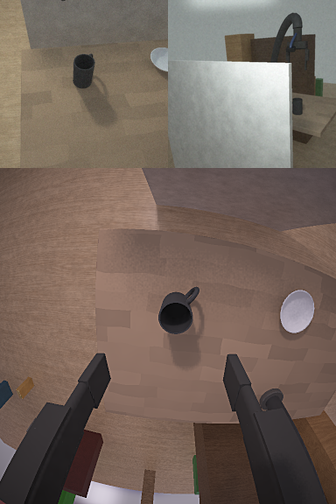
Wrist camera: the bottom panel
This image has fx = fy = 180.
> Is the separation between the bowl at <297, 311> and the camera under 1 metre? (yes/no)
yes
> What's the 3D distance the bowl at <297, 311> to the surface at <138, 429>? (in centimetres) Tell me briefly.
Taking depth into account, the bowl at <297, 311> and the surface at <138, 429> are 215.6 centimetres apart.
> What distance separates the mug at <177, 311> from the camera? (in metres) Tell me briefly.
The mug at <177, 311> sits 0.432 metres from the camera.
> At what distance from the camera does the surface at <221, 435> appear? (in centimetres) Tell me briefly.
In camera coordinates, the surface at <221, 435> has a depth of 119.3 centimetres.
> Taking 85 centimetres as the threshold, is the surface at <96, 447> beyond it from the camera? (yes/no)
yes
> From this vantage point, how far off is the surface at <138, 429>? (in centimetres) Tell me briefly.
From where the picture was taken, the surface at <138, 429> is about 202.2 centimetres away.
